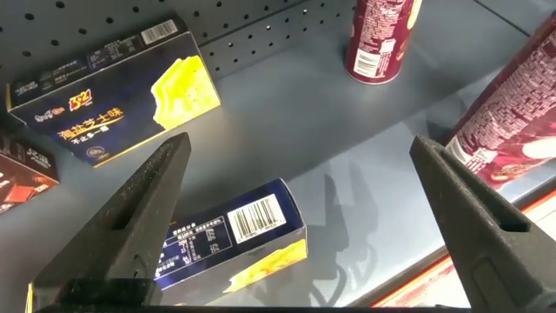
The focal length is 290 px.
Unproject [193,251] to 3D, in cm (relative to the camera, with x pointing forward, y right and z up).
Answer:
(15.8, -4.5, -5.1)

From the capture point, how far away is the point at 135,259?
0.08m

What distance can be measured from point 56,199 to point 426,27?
490 mm

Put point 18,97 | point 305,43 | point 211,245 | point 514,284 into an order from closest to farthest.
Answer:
point 514,284 → point 211,245 → point 18,97 → point 305,43

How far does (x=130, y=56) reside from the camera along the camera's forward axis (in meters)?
0.24

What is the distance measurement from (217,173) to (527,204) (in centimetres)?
29.0

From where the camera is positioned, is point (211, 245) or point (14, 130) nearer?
point (211, 245)

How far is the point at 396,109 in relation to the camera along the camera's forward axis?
1.041 ft

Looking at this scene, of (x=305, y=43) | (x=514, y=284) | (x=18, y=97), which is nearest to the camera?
(x=514, y=284)

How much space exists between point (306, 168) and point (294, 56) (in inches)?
6.13

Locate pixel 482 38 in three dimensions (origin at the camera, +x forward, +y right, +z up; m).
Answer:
(0.369, 0.268, 0.155)

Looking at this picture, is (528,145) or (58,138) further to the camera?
(58,138)

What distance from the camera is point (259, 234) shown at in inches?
6.25

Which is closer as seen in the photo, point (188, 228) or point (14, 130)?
point (188, 228)

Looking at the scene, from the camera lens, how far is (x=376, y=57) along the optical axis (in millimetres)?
297

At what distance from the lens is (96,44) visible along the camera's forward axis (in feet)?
0.86

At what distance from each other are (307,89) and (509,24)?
0.29 metres

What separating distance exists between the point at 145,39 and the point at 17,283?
25.0cm

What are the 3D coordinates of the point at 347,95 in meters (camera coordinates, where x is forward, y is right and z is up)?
(0.331, 0.083, 0.073)

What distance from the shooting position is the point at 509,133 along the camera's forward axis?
0.19 m

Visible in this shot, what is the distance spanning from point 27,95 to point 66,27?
0.211ft

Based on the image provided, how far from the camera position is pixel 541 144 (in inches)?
7.47

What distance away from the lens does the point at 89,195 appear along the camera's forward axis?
301mm
